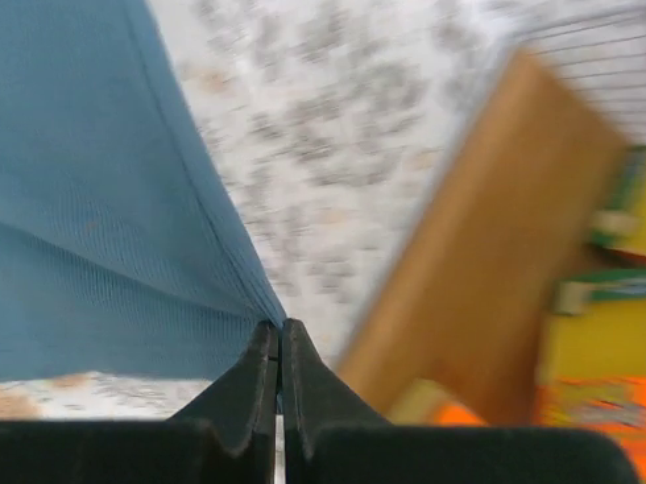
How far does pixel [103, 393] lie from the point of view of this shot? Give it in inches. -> Approx. 10.9in.
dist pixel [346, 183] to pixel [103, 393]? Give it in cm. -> Approx. 18.1cm.
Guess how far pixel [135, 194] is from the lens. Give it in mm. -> Approx. 209mm.
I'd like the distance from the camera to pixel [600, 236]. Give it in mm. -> Approx. 355mm.
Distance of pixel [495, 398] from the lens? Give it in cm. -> Approx. 36.1cm.
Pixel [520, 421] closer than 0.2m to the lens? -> No.
